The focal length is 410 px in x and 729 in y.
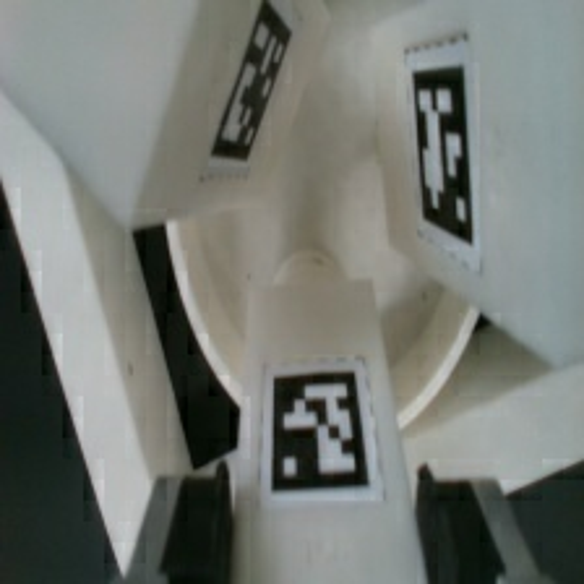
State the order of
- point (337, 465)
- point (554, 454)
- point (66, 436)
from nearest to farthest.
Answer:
point (337, 465), point (554, 454), point (66, 436)

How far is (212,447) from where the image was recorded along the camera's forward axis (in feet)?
0.556

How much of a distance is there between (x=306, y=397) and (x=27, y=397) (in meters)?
0.135

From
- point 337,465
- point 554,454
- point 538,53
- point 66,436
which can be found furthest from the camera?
point 66,436

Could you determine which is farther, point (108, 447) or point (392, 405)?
point (108, 447)

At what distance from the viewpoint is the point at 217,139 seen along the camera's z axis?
0.083m

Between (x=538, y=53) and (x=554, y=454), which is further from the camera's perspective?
(x=554, y=454)

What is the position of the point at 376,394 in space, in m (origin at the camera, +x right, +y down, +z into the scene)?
(0.019, 0.014, 0.096)

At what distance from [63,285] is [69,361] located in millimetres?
14

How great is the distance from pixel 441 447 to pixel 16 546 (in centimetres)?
18.2

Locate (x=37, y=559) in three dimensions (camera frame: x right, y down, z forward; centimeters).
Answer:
(-11.5, 6.8, 18.4)

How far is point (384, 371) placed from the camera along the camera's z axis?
0.325 ft

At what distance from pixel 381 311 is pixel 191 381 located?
0.077 metres

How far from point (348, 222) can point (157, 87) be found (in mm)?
92

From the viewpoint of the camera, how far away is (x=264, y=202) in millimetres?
144

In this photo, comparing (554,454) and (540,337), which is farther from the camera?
(554,454)

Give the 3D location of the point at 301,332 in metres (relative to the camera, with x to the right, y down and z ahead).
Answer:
(0.001, 0.007, 0.110)

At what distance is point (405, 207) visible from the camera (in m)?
0.112

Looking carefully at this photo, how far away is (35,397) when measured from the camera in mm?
170

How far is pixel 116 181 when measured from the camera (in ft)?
0.204

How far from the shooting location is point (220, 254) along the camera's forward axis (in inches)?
5.74

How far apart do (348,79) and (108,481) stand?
111mm

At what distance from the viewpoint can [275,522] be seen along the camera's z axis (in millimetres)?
80
